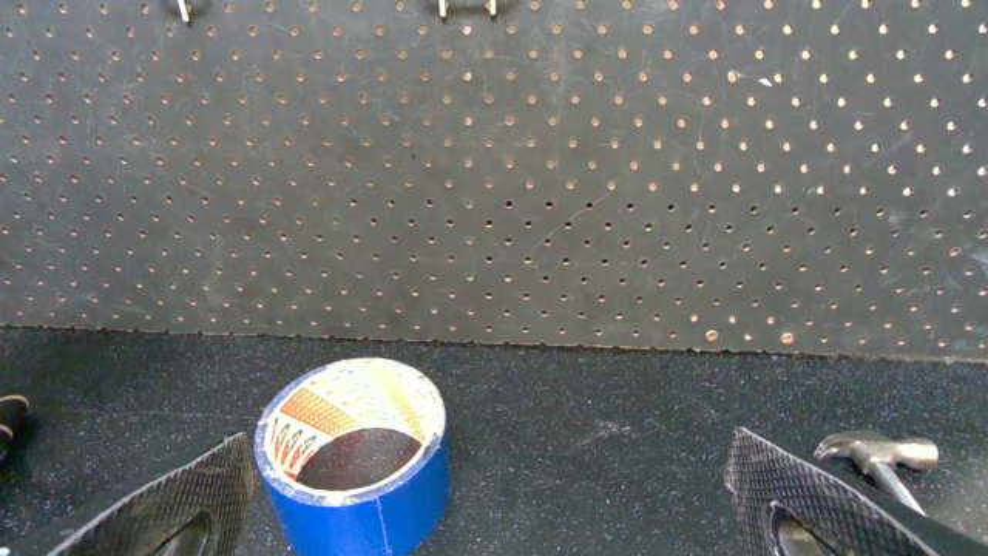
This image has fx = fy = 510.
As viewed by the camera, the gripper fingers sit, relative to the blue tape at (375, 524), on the right.
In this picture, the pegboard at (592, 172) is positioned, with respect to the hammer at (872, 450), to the left.
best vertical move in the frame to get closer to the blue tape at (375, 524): down
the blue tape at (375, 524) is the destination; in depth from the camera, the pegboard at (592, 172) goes closer
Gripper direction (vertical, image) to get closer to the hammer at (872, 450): down.
